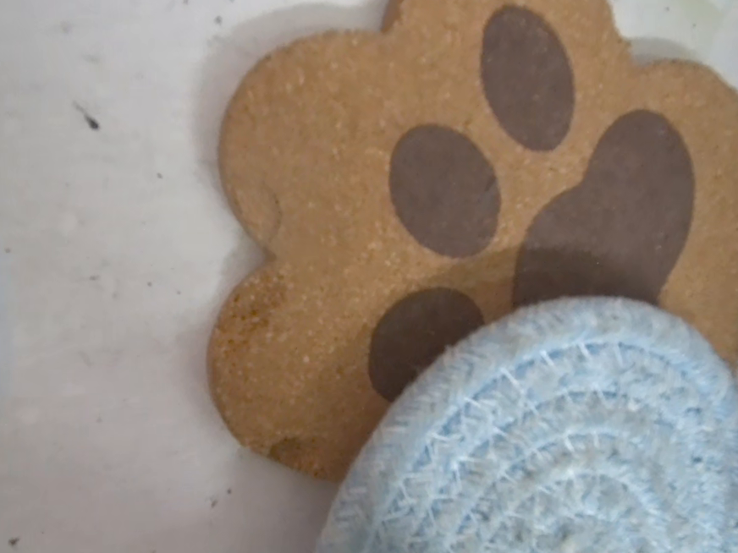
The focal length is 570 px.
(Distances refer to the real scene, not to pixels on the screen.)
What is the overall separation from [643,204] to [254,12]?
0.085 metres

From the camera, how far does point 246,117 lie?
0.093 meters

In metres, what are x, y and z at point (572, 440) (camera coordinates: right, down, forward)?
(0.038, 0.029, 0.108)

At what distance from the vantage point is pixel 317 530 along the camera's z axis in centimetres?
10.5

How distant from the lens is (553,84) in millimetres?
117

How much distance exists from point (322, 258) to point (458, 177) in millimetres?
30

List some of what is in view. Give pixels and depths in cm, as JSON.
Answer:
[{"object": "paw coaster", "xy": [412, 118], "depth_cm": 10.5}, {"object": "blue coaster", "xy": [526, 505], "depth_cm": 10.5}]

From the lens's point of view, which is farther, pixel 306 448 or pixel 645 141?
pixel 645 141

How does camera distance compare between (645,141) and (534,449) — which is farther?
(645,141)

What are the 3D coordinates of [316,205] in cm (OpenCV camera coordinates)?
(-0.9, -1.1, 9.8)

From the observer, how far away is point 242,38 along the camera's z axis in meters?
0.099

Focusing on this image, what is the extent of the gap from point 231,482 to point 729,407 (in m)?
0.104

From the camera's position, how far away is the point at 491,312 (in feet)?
0.368

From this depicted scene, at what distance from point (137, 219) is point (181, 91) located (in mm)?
21

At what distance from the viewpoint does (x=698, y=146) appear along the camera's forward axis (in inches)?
5.15

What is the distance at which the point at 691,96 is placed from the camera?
0.130 metres

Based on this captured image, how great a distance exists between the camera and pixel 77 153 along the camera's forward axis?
8.9 cm
